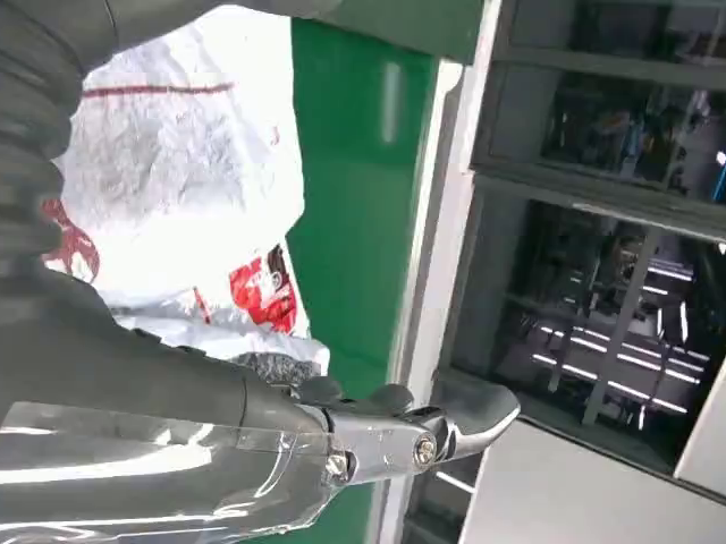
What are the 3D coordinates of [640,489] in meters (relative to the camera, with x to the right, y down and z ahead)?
(1.412, 1.108, 2.387)

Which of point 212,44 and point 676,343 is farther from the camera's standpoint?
point 676,343

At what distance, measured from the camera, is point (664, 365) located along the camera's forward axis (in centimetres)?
238.1

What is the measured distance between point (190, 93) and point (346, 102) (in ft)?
0.87

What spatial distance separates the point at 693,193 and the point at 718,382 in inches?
35.56

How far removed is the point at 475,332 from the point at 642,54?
164.3 cm

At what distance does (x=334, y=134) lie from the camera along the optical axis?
1.779ft

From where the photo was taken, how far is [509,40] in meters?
2.45

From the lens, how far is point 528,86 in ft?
7.93

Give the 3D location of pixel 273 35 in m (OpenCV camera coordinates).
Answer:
(-0.062, -0.165, 0.347)

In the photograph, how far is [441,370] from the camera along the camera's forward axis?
2.97m

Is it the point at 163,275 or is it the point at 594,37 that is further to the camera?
the point at 594,37

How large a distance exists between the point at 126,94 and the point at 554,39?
2566mm

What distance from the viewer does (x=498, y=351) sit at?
2.80 metres

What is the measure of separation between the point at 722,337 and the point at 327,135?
8.201ft

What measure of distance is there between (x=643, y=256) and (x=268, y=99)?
2.47m

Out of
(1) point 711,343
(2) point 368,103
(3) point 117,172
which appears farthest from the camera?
(1) point 711,343

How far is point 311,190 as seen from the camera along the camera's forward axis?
1.763 feet

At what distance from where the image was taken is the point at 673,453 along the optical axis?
7.871 feet

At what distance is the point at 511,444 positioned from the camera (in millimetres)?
2662

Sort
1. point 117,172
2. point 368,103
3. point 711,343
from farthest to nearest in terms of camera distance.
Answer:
point 711,343 → point 368,103 → point 117,172

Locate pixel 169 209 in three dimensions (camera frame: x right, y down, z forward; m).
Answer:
(-0.121, -0.039, 0.315)

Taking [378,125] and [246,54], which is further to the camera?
[378,125]
